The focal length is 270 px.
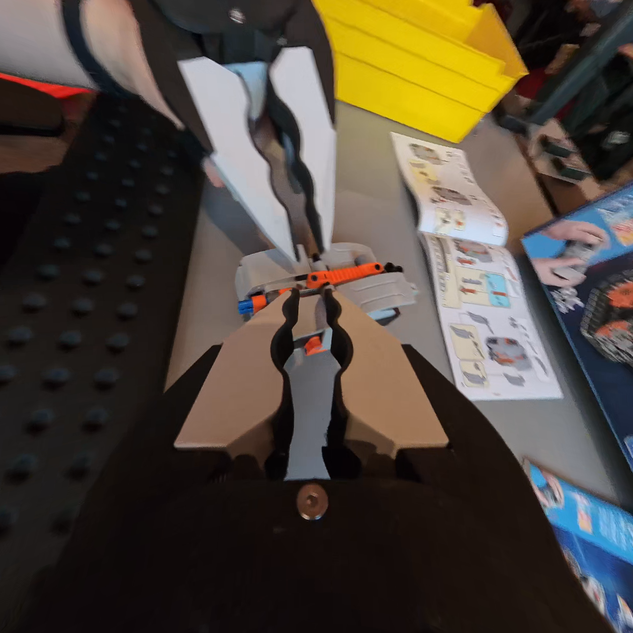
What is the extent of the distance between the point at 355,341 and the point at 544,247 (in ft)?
1.095

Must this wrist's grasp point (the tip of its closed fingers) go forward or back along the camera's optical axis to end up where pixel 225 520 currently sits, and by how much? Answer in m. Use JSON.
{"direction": "back", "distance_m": 0.105}

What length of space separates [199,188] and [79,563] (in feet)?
0.846

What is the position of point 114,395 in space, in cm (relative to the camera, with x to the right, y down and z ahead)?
(-11.5, 4.5, 15.1)

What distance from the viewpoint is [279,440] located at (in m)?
0.075

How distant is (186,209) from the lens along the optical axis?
21.8 centimetres

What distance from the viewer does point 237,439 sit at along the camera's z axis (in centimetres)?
6.5

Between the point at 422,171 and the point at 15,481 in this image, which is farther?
the point at 422,171

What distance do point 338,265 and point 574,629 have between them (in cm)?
17.4

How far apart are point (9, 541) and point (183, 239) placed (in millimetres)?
187

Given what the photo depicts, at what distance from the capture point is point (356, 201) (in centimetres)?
30.3

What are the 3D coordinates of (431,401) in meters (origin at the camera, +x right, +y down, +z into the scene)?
(0.032, 0.024, 0.074)

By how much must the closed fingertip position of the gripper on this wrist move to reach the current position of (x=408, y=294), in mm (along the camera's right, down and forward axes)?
(64, -2, 27)

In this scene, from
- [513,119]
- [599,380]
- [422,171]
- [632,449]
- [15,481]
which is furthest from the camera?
[513,119]

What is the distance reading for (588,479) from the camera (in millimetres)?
238

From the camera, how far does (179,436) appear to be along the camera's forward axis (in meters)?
0.066

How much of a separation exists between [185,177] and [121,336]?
5.76 inches

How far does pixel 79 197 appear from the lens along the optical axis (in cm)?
19.1

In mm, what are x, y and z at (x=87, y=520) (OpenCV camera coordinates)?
(-44, 39, 51)

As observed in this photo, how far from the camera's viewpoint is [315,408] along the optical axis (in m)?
0.199

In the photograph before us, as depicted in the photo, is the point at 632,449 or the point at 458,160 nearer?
the point at 632,449

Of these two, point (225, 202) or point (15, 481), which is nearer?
point (15, 481)

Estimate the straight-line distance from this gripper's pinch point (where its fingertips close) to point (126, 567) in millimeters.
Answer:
126

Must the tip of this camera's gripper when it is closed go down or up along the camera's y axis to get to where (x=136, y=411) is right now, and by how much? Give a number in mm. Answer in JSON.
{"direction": "down", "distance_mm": 68}

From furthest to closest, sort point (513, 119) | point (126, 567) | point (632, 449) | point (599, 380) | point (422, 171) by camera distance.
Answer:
point (513, 119), point (422, 171), point (599, 380), point (632, 449), point (126, 567)

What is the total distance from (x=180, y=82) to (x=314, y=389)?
194mm

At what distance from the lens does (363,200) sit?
0.307 metres
